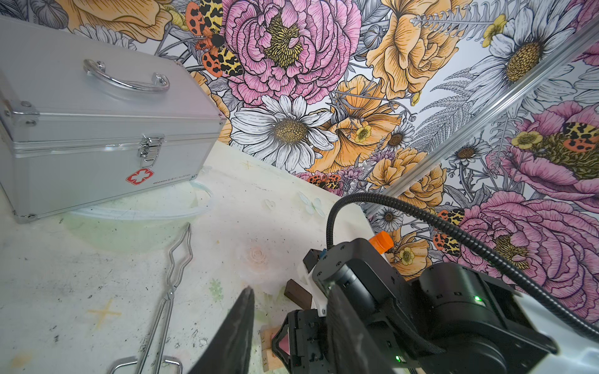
Distance of the point at x=355, y=152 from camera < 100 cm? yes
From the viewpoint of this shot, is the point at x=280, y=118 under 100 cm away? yes
Range to the point at x=255, y=238 in centimetres? around 46.6 cm
Work out whether the point at x=205, y=131 or the point at x=91, y=357 is the more distant one. the point at x=205, y=131
What's the range from the camera to the point at x=46, y=82 in centimetres? around 21.4 cm
Find the distance between the point at x=528, y=216 and the camera. I need it in centimetres. around 59.7 cm
